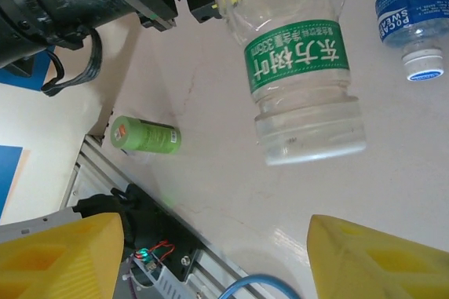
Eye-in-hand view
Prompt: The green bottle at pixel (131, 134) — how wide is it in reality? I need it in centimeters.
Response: 4.6 centimeters.

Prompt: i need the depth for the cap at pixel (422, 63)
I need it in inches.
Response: 11.1 inches.

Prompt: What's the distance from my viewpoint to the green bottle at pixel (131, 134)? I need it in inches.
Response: 17.6 inches.

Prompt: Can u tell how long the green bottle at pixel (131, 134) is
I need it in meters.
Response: 0.114 meters.

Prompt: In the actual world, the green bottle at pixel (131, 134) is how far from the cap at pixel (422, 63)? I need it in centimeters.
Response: 36.0 centimeters.

